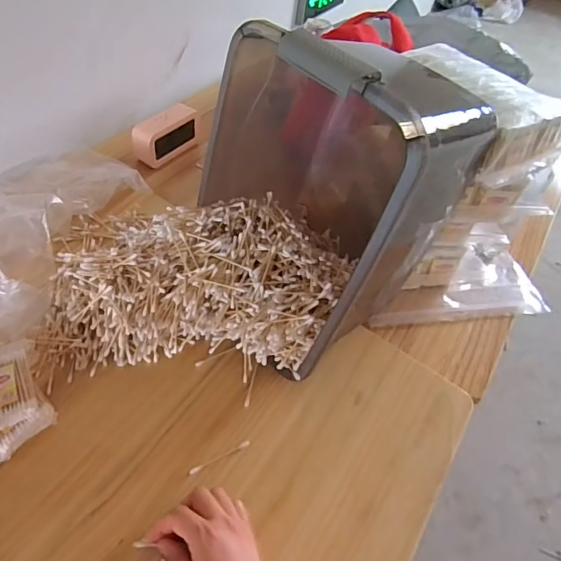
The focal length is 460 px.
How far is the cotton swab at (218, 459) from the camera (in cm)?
50.2
